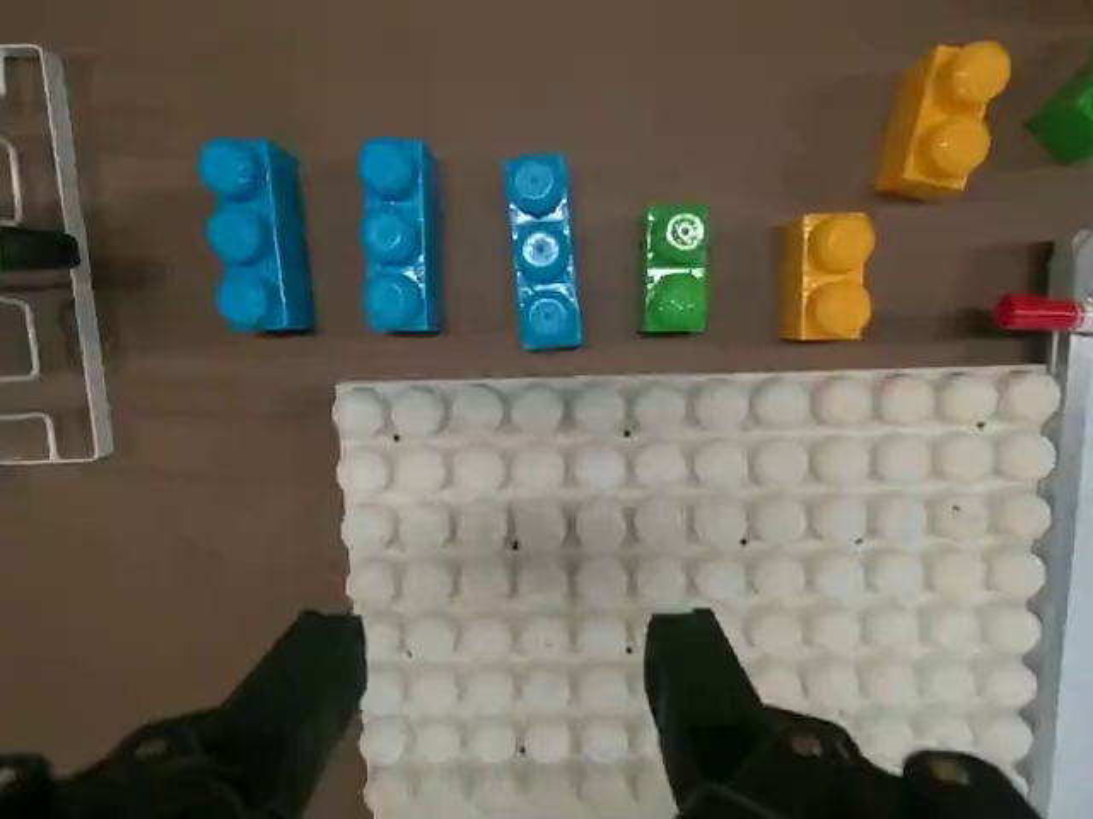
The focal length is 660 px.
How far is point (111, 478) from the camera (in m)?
0.39
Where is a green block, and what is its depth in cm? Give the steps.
Location: (677, 229)
Edges: (673, 332), (676, 208)
Size in the image = √((676 − 673)² + (332 − 208)²) = 124 px
Physical size ≈ 5.9 cm
Distance = focal length × physical size ÷ size in the image = 660 × 5.9 ÷ 124 = 31.4 cm
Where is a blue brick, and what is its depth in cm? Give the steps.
Location: (397, 169)
Edges: (398, 140), (403, 331)
Size in the image = √((403 − 398)² + (331 − 140)²) = 191 px
Physical size ≈ 9.0 cm
Distance = focal length × physical size ÷ size in the image = 660 × 9.0 ÷ 191 = 31.1 cm
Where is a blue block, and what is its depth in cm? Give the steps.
Location: (257, 231)
Edges: (245, 141), (266, 331)
Size in the image = √((266 − 245)² + (331 − 141)²) = 191 px
Physical size ≈ 9.3 cm
Distance = focal length × physical size ÷ size in the image = 660 × 9.3 ÷ 191 = 32.1 cm
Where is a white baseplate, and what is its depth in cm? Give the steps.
Location: (856, 519)
Edges: (355, 603), (1039, 588)
Size in the image = √((1039 − 355)² + (603 − 588)²) = 684 px
Physical size ≈ 36.6 cm
Distance = focal length × physical size ÷ size in the image = 660 × 36.6 ÷ 684 = 35.3 cm
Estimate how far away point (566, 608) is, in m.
0.36
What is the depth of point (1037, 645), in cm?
35.8
